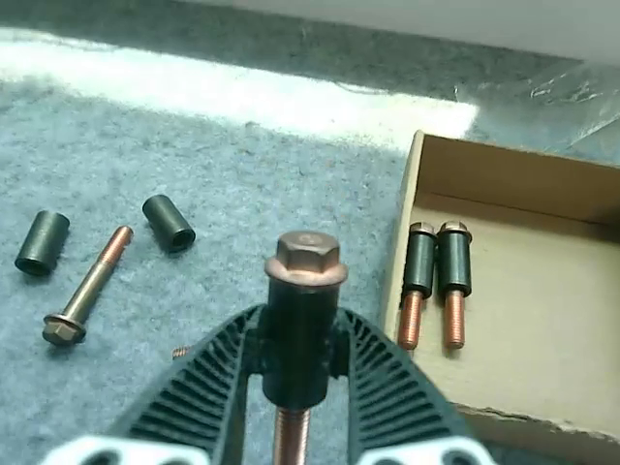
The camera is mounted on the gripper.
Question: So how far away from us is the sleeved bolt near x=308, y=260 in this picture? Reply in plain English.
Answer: I'd say 10.3 cm.

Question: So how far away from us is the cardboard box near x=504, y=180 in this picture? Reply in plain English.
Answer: I'd say 27.2 cm.

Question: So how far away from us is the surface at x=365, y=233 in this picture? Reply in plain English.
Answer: I'd say 27.3 cm.

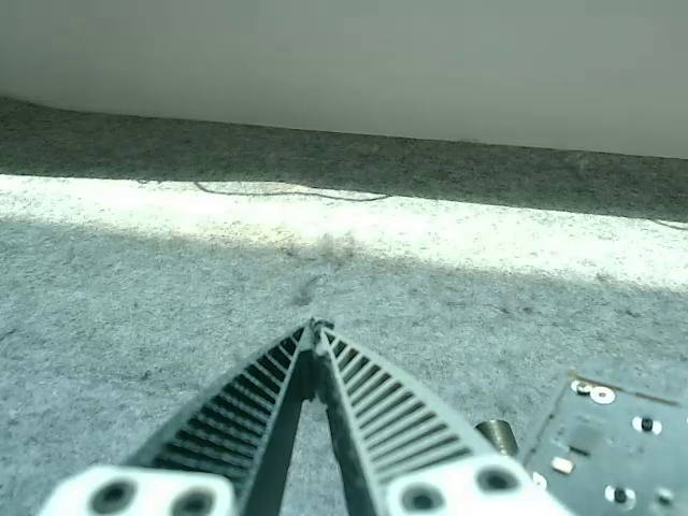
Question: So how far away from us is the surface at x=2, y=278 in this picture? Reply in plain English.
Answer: I'd say 30.4 cm.

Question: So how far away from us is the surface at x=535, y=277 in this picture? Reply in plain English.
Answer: I'd say 30.7 cm.

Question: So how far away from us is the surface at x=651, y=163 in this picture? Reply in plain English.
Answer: I'd say 42.0 cm.

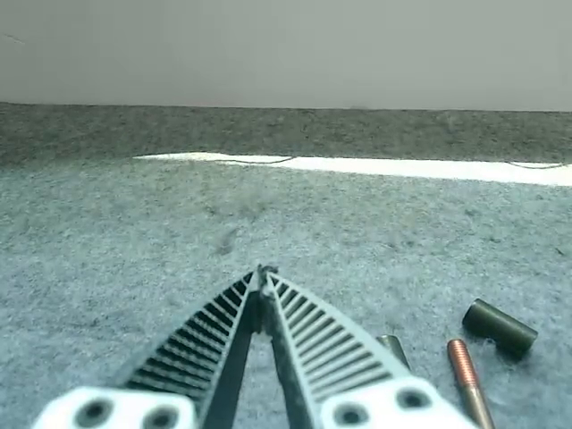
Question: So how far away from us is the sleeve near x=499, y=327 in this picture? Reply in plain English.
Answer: I'd say 22.0 cm.

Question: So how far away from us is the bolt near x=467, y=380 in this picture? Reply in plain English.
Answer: I'd say 20.4 cm.

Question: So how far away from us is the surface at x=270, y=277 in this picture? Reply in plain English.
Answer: I'd say 12.8 cm.

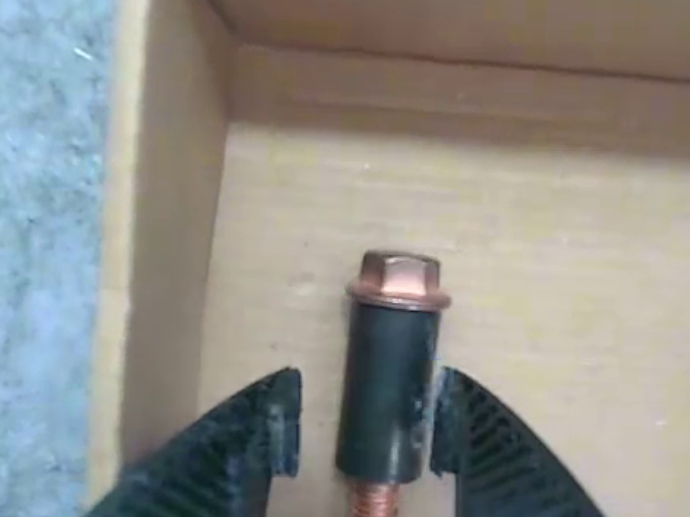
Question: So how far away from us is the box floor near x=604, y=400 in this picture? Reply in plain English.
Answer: I'd say 14.4 cm.

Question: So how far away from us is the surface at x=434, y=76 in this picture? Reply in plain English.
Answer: I'd say 14.0 cm.

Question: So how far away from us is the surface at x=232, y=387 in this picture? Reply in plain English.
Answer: I'd say 14.2 cm.

